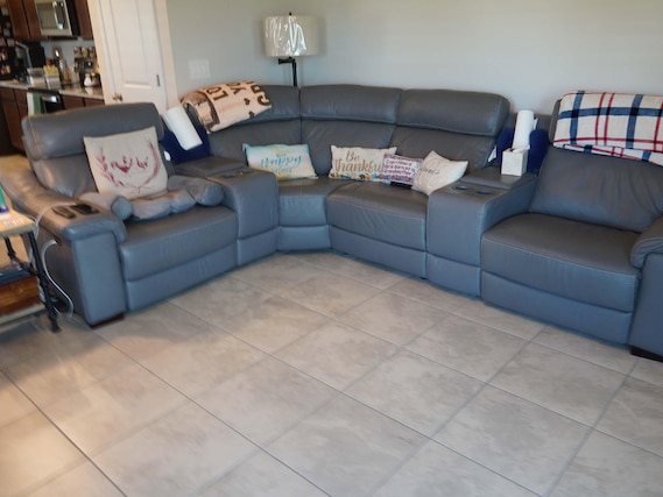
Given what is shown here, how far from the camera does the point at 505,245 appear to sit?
258 centimetres

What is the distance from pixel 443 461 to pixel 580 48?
8.25 ft

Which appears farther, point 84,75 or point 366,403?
point 84,75

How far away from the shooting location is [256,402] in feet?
6.95

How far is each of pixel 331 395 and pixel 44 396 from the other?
1.18 metres

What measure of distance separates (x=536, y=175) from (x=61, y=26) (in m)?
4.63

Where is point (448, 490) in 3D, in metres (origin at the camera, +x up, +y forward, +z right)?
(-0.77, 1.69, 0.37)

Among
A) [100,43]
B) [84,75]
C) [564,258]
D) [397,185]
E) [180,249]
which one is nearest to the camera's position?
[564,258]

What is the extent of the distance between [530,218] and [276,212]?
1.51 metres

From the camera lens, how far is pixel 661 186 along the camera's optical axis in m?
2.65

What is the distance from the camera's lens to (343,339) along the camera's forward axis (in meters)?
2.53

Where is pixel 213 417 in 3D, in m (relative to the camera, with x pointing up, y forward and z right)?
(-0.65, 2.04, -0.45)

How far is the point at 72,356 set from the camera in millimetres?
2447

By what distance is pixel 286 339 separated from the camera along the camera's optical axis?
2.55 m

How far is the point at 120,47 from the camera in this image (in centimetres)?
419

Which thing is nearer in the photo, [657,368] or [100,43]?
[657,368]

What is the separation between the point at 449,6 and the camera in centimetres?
353

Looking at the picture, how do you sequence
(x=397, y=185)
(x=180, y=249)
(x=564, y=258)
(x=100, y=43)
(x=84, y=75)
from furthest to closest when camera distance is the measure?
(x=84, y=75) > (x=100, y=43) > (x=397, y=185) > (x=180, y=249) > (x=564, y=258)

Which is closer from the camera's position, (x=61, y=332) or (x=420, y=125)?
(x=61, y=332)

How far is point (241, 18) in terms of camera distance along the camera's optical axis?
4.11 meters

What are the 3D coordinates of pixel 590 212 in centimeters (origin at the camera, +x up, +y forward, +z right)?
(19, 280, 137)

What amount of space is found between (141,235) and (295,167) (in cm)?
132

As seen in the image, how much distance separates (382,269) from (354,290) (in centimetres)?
34
